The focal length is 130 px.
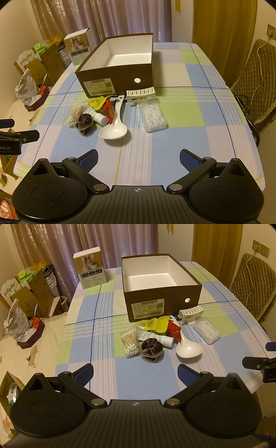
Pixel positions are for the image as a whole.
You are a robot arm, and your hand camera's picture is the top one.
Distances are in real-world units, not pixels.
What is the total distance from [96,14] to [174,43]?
3.603 ft

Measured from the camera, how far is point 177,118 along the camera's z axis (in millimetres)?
342

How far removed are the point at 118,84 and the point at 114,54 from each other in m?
0.35

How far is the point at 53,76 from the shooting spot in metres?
1.07

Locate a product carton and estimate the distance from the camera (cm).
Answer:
(79, 46), 54.0 cm

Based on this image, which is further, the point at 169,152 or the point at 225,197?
the point at 169,152

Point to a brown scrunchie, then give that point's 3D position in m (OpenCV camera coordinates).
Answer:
(84, 122), at (-0.138, 0.010, 0.316)

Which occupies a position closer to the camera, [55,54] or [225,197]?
[225,197]

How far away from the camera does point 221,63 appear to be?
73.9cm

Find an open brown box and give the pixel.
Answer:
(120, 81)

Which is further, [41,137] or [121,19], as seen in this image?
[121,19]

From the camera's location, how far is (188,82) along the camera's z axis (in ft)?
1.41

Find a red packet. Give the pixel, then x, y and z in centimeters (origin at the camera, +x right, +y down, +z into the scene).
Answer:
(109, 111), at (-7.3, -1.9, 32.1)

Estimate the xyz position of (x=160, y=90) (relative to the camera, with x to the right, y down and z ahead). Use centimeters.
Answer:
(7.6, -9.5, 42.1)

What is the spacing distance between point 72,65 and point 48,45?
0.82 metres

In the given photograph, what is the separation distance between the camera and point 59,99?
46.3cm

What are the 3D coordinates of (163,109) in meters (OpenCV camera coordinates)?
(0.074, -0.027, 0.368)

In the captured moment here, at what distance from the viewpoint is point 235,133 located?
0.927ft

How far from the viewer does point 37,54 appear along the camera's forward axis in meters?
0.82

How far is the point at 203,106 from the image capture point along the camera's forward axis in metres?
0.35

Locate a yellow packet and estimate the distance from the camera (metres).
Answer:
[97, 102], 0.376 metres

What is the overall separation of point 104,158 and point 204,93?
36.6 centimetres

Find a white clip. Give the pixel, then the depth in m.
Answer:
(141, 95), 0.356 m
